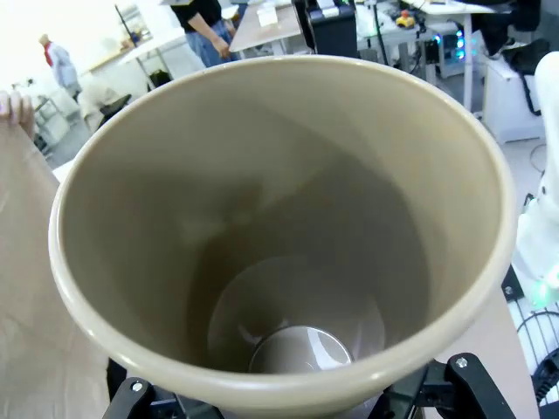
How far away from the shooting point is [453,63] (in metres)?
2.310

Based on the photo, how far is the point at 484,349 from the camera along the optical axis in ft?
1.068

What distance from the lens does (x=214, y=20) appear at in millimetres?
1787

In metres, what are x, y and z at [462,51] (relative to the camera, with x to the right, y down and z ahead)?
(1.647, -1.474, 2.255)

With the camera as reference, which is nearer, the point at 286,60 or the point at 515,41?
the point at 286,60

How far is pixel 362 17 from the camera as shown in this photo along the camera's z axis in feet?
5.067

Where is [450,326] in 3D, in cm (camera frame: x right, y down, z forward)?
(3.2, 2.1, 5.2)

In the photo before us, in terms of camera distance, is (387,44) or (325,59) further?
(387,44)

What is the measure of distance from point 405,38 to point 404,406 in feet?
6.081

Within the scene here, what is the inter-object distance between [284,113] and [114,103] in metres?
3.806

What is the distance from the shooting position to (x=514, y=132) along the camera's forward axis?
1653 mm

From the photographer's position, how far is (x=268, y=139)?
0.124 meters

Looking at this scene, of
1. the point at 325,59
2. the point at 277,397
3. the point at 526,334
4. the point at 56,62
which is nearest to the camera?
the point at 277,397

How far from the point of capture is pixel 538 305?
1.440ft

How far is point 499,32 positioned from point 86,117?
3.859 m

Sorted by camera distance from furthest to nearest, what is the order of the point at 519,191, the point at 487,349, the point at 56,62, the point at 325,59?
the point at 56,62 > the point at 519,191 > the point at 487,349 > the point at 325,59

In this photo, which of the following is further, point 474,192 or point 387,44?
point 387,44

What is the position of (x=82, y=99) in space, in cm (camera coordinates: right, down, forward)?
(-216.0, -126.0, 285.6)

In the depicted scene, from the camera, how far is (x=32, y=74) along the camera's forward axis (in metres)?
3.559

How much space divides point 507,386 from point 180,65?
3.724 meters

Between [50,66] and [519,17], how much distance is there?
17.410 feet

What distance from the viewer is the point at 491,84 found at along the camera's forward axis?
1.547m

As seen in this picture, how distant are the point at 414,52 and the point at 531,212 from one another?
202.7 centimetres
